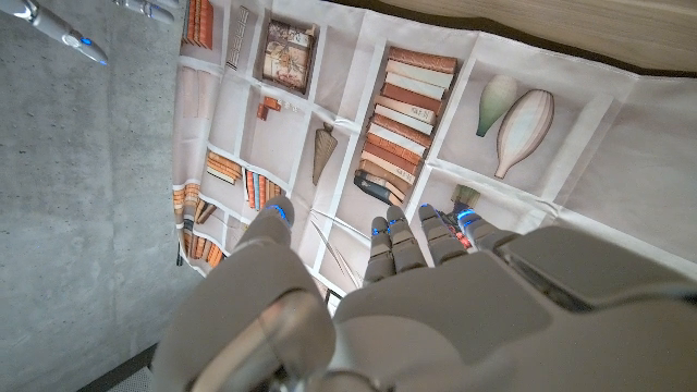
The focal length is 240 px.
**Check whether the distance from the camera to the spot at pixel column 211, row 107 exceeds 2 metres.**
No

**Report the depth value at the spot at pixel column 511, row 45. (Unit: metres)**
0.350 metres

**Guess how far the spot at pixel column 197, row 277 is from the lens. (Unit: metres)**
1.347 metres

